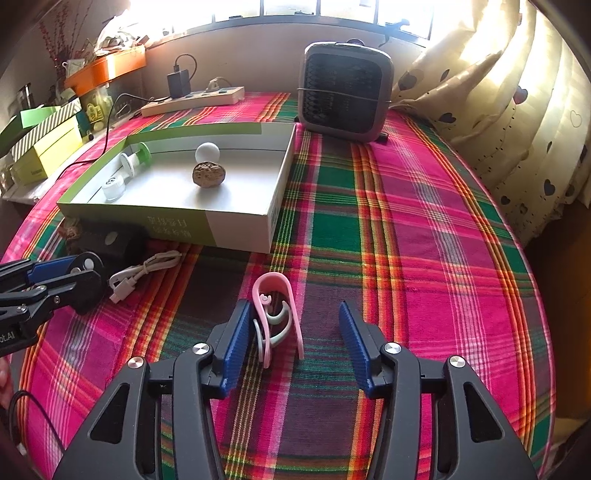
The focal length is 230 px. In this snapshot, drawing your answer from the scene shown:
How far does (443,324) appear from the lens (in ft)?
0.392

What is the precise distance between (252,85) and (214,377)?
620mm

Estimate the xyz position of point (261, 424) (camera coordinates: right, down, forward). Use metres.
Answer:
(-0.016, 0.086, 0.086)

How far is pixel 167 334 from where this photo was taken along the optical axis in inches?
4.40

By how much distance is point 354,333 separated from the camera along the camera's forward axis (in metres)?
0.089

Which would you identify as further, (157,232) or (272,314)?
(157,232)

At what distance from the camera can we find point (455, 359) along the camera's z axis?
6.3 cm

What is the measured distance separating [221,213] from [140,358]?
3.40 inches

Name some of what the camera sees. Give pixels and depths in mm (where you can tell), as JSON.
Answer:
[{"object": "grey square fan", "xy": [345, 92], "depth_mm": 217}, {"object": "coiled white cable", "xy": [144, 273]}, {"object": "black charger", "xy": [179, 84], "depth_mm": 354}]

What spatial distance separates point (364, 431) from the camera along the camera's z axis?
0.083 meters

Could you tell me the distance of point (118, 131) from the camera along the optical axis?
1.139 ft

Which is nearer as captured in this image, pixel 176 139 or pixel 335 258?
pixel 335 258

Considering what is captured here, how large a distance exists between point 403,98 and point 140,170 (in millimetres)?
521

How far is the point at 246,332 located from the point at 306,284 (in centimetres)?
5.1

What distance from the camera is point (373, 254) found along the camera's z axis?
0.154m

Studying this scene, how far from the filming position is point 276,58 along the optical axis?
41.1cm

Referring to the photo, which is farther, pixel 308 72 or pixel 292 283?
pixel 308 72

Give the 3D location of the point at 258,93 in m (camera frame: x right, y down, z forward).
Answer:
(-0.081, -0.358, 0.436)
